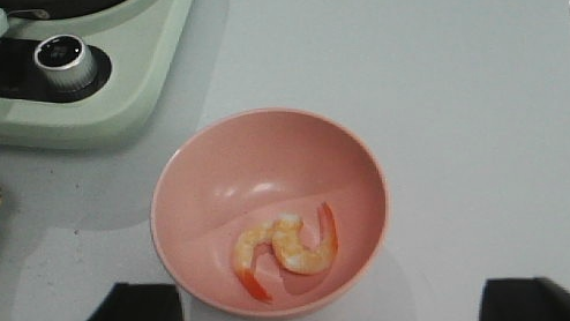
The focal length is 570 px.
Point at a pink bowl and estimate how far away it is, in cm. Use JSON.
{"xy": [262, 164], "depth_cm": 37.1}
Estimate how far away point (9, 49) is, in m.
0.38
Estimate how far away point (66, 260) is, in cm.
36.7
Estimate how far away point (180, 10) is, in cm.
42.3
